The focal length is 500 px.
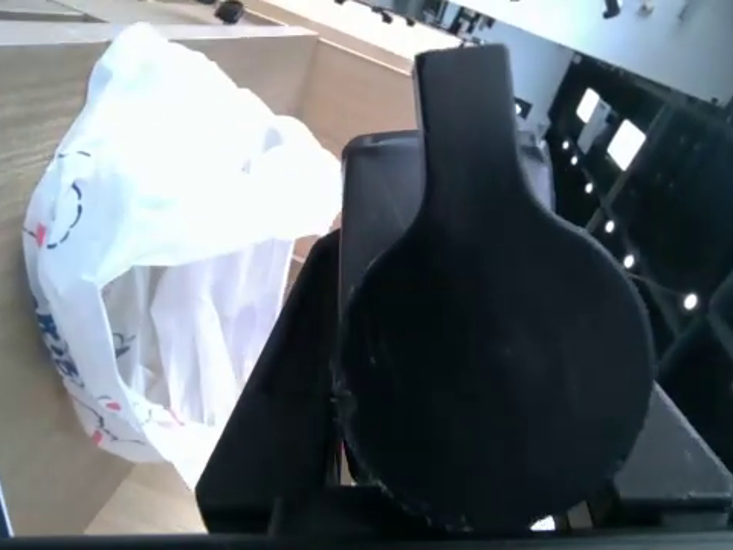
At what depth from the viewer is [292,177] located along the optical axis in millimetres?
294

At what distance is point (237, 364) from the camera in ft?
1.561

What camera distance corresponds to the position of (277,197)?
0.935ft

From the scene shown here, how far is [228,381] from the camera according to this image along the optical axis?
1.585ft

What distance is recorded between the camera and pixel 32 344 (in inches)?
12.33

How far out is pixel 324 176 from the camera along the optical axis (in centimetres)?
30.3

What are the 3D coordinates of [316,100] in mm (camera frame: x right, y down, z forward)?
(-66, -237, 676)

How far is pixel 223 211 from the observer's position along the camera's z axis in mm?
267

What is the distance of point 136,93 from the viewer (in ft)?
0.887

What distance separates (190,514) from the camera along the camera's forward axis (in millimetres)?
465
